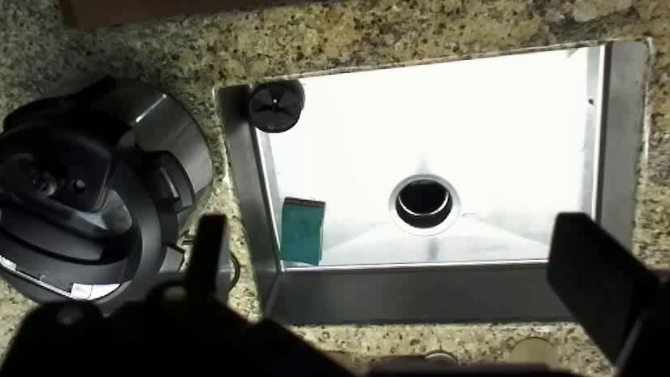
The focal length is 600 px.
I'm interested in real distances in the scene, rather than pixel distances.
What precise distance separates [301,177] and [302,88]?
0.156m

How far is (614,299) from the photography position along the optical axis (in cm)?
13.5

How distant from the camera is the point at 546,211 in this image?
3.218 ft

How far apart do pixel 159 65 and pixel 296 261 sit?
428 mm

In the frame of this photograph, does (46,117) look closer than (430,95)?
Yes

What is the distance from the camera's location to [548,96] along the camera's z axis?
913 millimetres

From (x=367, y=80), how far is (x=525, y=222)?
0.345m

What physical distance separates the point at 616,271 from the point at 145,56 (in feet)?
2.415

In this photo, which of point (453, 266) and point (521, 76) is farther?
point (453, 266)

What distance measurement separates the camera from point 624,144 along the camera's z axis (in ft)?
2.709

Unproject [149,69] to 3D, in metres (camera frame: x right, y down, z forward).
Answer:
(-0.250, -0.160, 0.779)

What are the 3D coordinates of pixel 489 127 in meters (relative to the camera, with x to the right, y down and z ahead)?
(0.235, -0.094, 0.939)

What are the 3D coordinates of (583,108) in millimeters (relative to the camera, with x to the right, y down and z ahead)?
(364, -118, 916)

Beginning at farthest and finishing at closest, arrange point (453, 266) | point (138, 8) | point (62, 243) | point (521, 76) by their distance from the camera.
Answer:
point (453, 266), point (521, 76), point (138, 8), point (62, 243)

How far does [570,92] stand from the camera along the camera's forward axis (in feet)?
2.977

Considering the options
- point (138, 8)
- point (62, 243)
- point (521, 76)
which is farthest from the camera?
point (521, 76)

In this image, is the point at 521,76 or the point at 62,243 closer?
the point at 62,243

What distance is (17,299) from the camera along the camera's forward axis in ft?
3.202

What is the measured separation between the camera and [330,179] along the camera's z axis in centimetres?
100.2

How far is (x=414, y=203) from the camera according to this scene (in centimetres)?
100.3

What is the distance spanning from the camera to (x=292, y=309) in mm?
978

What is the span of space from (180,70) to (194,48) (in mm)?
37

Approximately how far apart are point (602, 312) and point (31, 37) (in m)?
0.826
